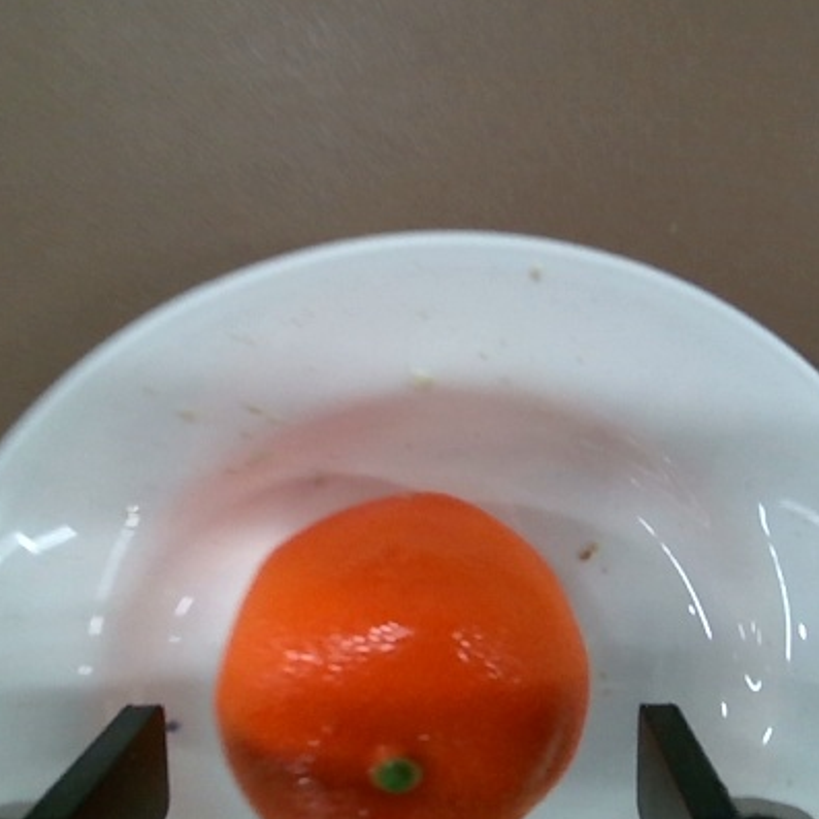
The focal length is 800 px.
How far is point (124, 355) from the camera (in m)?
0.154
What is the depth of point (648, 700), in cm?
20.5
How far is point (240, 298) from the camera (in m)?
0.154
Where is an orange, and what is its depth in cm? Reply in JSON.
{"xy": [405, 683], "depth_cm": 14.0}
